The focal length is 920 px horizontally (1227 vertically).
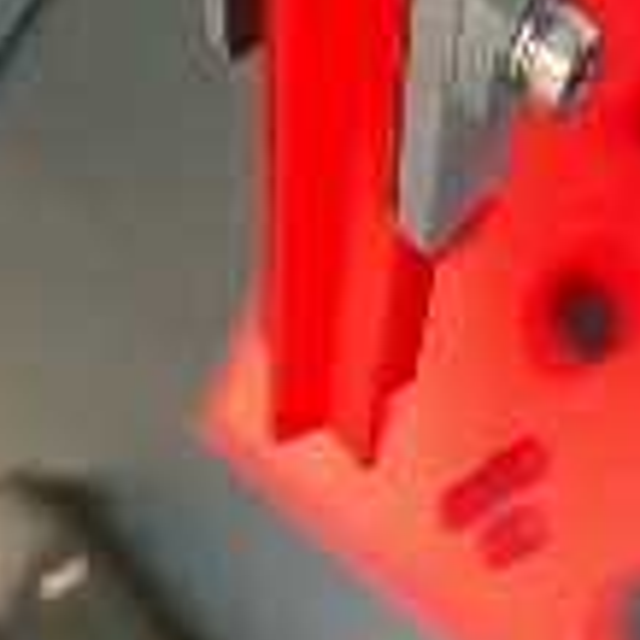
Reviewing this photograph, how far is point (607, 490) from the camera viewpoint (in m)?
0.37

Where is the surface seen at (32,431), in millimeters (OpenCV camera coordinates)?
(-152, 44, 484)

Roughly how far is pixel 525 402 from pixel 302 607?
135 mm

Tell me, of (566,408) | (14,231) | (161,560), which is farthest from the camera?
(14,231)

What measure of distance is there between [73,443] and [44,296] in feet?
0.21

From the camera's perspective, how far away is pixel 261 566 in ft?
1.47

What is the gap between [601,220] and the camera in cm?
38.2

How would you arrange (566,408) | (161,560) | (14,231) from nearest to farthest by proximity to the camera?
(566,408) < (161,560) < (14,231)

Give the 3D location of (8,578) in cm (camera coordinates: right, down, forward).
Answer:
(-16.1, 10.0, 47.6)

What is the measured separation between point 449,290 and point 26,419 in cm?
23.6

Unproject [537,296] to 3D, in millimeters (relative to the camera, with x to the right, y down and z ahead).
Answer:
(90, -8, 384)

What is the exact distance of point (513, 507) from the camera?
0.38m

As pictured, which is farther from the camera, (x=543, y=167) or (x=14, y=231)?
(x=14, y=231)

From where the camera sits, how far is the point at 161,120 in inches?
19.29

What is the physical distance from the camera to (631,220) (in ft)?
1.24

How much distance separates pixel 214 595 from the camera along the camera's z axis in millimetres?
451

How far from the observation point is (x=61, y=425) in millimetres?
480

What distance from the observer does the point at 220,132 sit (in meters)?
0.48

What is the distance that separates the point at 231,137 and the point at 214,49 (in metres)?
0.04

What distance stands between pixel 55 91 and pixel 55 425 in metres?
0.14

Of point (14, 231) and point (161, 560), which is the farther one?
point (14, 231)

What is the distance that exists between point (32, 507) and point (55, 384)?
0.09m
